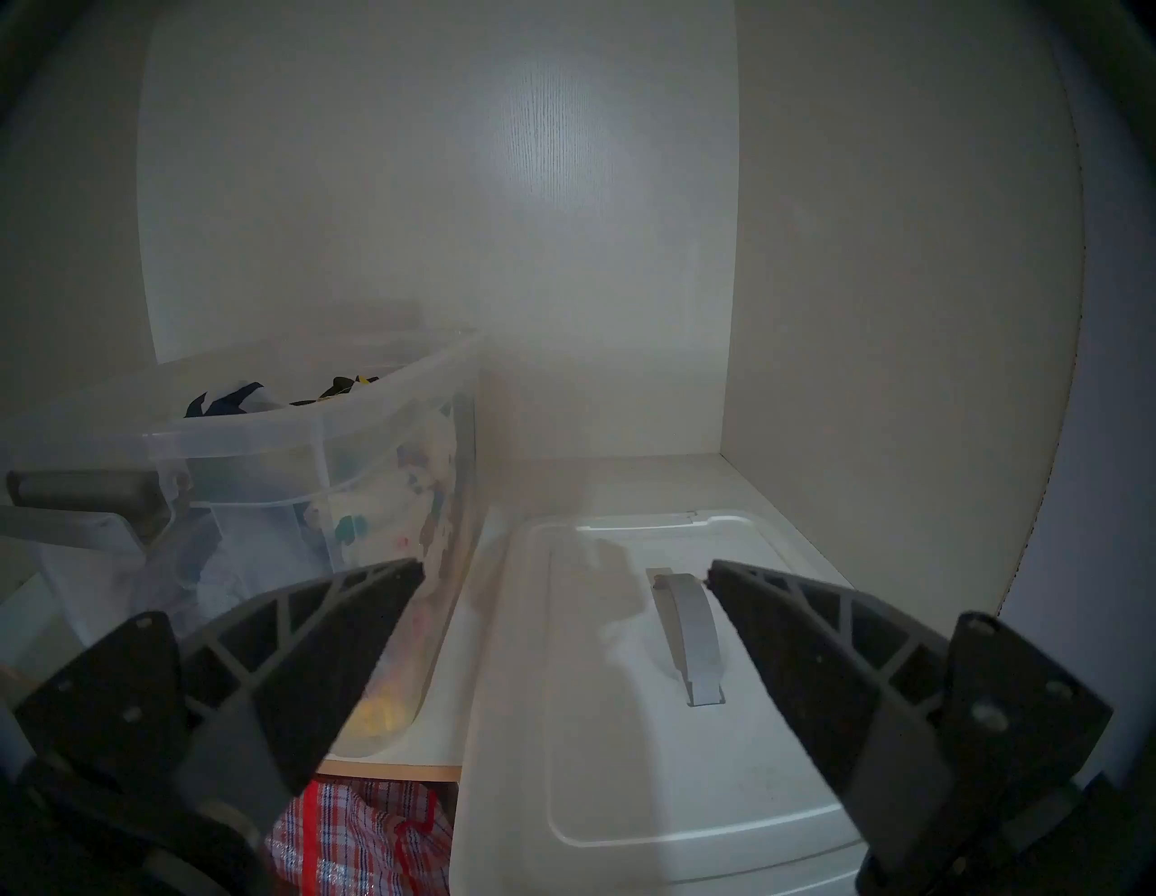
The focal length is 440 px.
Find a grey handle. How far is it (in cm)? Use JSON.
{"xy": [696, 623], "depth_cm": 30.1}
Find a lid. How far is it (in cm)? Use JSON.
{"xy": [599, 782], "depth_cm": 22.7}
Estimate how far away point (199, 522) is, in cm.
16.5
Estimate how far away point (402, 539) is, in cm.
24.6
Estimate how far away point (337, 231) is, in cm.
60.6
